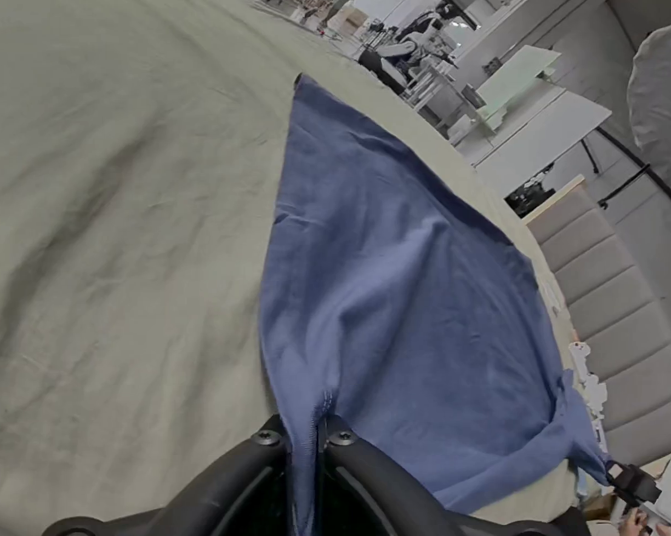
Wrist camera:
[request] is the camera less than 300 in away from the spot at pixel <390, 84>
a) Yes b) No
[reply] a
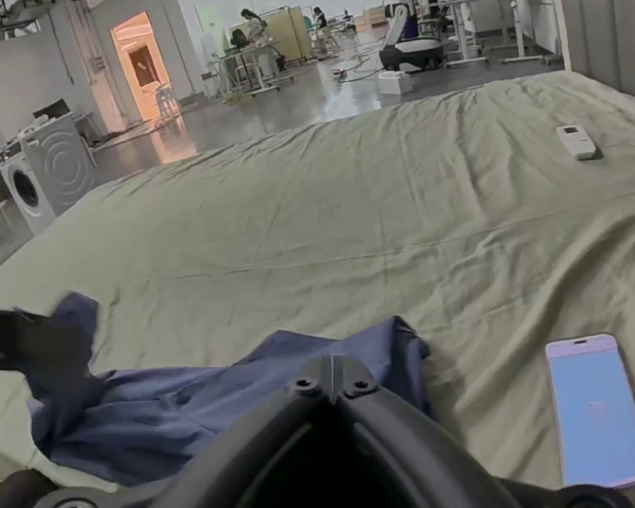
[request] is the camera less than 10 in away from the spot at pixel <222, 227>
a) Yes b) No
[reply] b
